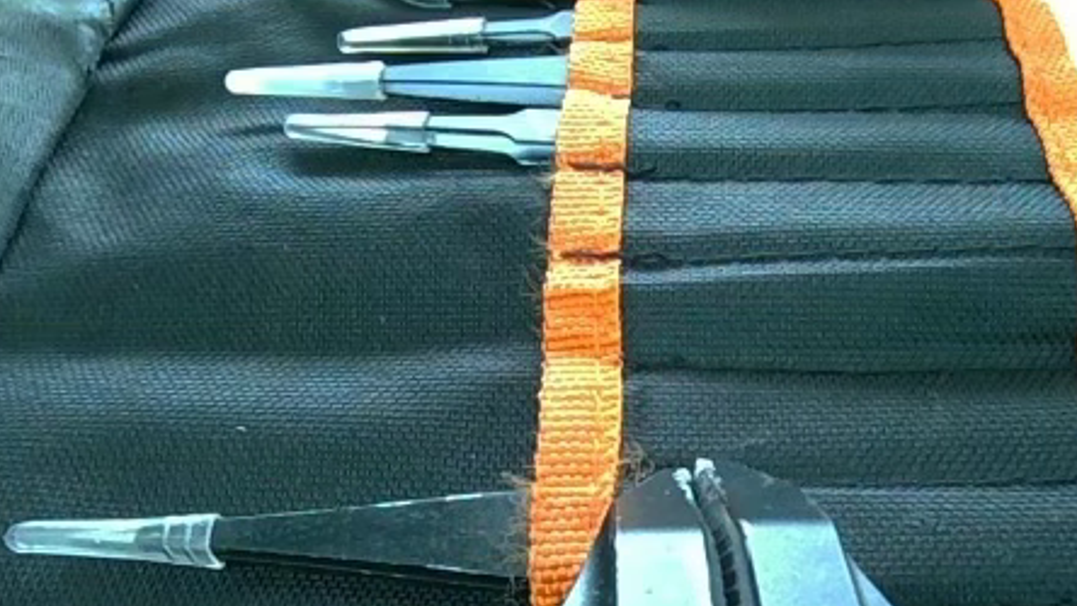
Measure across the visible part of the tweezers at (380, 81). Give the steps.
Real span ≈ 5.5 cm
Edges: (226, 81), (566, 81)
Span in pixels = 566 − 226 = 340 px
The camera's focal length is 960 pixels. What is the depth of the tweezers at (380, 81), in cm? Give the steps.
Distance from the camera = focal length × real span ÷ span in pixels = 960 × 5.5 ÷ 340 = 15.5 cm
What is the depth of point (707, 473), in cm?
9.5
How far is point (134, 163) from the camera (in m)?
0.146
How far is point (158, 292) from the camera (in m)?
0.130
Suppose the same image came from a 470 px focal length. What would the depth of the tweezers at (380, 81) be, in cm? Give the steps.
Distance from the camera = focal length × real span ÷ span in pixels = 470 × 5.5 ÷ 340 = 7.6 cm
